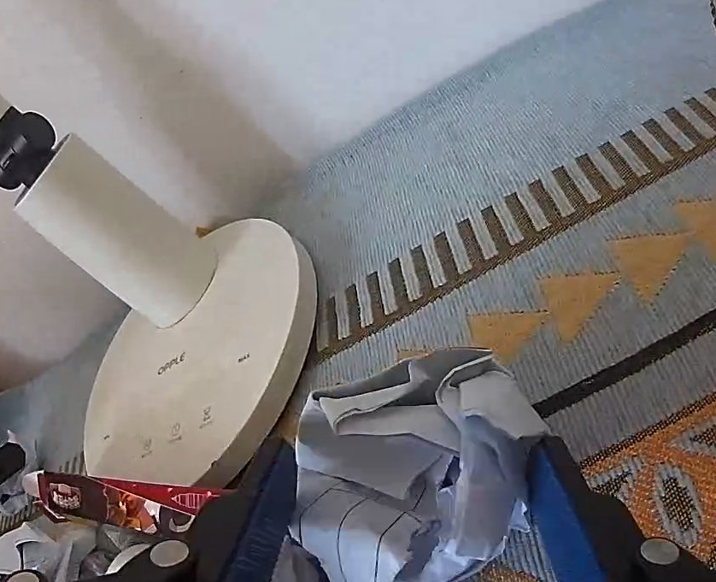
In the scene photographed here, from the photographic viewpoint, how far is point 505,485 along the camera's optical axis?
0.339 feet

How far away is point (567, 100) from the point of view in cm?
20.7

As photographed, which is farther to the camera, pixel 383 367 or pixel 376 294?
pixel 376 294

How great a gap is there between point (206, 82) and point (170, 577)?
9.66 inches

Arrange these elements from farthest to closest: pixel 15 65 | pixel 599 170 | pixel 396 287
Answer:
pixel 15 65 > pixel 396 287 > pixel 599 170

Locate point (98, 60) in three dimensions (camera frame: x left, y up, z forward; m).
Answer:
(0.138, 0.121, 0.235)

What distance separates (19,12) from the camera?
20.6 cm

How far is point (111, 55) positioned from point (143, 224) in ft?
0.32

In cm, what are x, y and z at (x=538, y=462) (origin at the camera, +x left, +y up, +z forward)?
(-3.6, -3.5, 9.9)

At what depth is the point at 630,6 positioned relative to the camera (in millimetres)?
216

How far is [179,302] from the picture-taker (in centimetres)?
25.0

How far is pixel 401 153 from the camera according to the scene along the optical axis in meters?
0.25

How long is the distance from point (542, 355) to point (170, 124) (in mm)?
227

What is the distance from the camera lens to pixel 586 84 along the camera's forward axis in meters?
0.21

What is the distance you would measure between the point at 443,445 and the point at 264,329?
11.6 cm

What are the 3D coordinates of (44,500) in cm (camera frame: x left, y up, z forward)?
(14.7, -9.3, 19.8)

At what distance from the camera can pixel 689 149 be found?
0.511ft

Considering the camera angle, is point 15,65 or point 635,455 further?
point 15,65

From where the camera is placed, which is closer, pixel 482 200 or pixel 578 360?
pixel 578 360

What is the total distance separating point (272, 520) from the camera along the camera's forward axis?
0.10 metres

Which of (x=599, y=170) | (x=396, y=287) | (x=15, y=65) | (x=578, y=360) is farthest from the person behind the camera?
(x=15, y=65)

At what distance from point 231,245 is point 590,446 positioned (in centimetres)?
19.8

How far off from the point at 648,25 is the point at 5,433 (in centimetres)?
52.7
